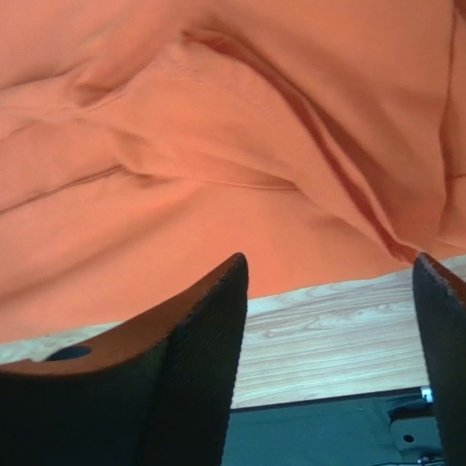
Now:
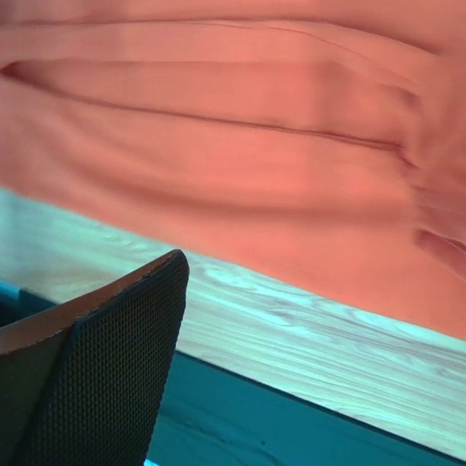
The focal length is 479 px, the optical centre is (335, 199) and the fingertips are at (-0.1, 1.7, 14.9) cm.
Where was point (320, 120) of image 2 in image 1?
[66, 171]
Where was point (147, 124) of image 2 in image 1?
out of view
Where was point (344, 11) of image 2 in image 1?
[13, 72]
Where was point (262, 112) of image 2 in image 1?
[25, 188]
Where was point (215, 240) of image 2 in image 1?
[62, 311]
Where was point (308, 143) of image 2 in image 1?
[67, 197]
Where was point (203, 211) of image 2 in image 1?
[35, 294]
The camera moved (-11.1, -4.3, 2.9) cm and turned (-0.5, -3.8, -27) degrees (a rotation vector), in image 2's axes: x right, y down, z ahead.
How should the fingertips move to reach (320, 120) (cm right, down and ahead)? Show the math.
Same point in image 1: (66, 171)
Lens distortion: small
Without the rotation = (66, 171) rotated by (0.5, 3.8, 27) degrees = (146, 60)
Parallax in x = 146 - 320 = -174 px
Pixels from centre = 146 - 335 = -189 px
Depth = (focal length · move right - pixels from centre · move ahead) / parallax = (479 · (-11.1) - (-189) · 2.9) / (-174) = (-5316.9 - (-548.1)) / (-174) = -4768.8 / (-174) = 27.4 cm
Right of the camera = (x - centre x) · depth / focal length = (320 - 335) · 27.4 / 479 = -0.9 cm
Down from the camera = (y - centre y) · depth / focal length = (120 - 199) · 27.4 / 479 = -4.5 cm
From the fingertips = (right, down, depth) - fingertips = (-0.9, -4.5, 27.4) - (-0.1, 1.7, 14.9) = (-0.8, -6.2, 12.5) cm
If I closed now, would that point be between the fingertips? no
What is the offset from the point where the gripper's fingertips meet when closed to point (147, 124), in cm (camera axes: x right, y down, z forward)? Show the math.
Same point in image 1: out of view, so can't triangulate
Depth by eye ≈ 33.1 cm
Right of the camera = (x - centre x) · depth / focal length = (147 - 335) · 33.1 / 479 = -13.0 cm
Down from the camera = (y - centre y) · depth / focal length = (124 - 199) · 33.1 / 479 = -5.2 cm
From the fingertips = (right, down, depth) - fingertips = (-13.0, -5.2, 33.1) - (-0.1, 1.7, 14.9) = (-12.9, -6.9, 18.2) cm
If I closed now, would that point be between the fingertips? no
